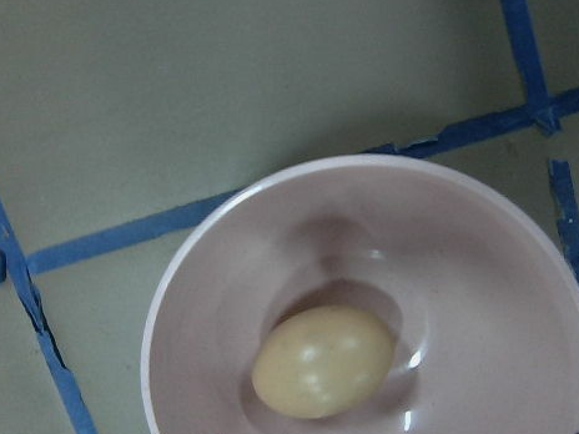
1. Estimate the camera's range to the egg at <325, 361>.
0.223 metres
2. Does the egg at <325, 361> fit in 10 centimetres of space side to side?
yes
